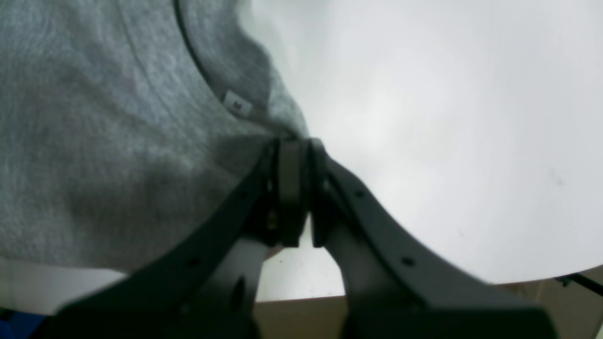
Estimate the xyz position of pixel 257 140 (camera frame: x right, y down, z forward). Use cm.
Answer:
(-2.2, -1.5, 12.6)

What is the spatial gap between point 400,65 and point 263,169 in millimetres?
105

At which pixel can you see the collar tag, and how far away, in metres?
(237, 104), 0.123 metres

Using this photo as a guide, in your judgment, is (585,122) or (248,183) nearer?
(248,183)

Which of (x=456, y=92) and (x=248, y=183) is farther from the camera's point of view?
(x=456, y=92)

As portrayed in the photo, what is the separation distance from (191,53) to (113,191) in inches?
2.90

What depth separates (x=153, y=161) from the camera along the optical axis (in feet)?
0.398

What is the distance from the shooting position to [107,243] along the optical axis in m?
0.124

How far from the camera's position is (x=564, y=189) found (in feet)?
0.656

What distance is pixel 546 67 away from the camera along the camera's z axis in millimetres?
168

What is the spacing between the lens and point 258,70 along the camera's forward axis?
0.386 ft

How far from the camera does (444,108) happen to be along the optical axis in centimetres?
16.0

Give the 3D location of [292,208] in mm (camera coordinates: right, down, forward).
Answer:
(-3, 14, 91)

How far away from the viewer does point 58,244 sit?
12.0 centimetres

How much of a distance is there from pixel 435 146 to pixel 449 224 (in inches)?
2.41

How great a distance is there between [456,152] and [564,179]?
107 mm

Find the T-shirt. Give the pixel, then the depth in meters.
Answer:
(94, 141), 0.115 meters

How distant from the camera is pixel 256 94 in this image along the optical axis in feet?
0.396
